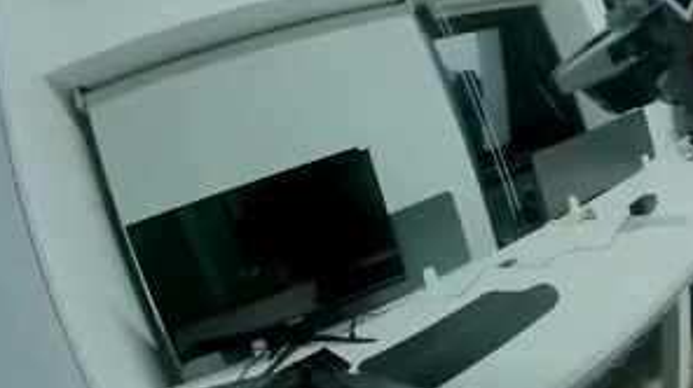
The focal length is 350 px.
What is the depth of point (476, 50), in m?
1.567
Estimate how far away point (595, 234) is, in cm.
86.6
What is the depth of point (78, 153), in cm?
104.8
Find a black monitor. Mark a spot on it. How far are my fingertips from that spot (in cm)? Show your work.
Where the fingertips would meet: pixel (330, 363), depth ≈ 11.0 cm
Black monitor: pixel (242, 265), depth ≈ 82.9 cm
Ahead = object depth - fingertip depth = 82.9 - 11.0 = 71.9 cm
Right of the fingertips ≈ -16.2 cm
Down from the fingertips ≈ 10.1 cm
Total distance = √(ahead² + right² + down²) = √(71.9² + (-16.2)² + 10.1²) = 74.4 cm
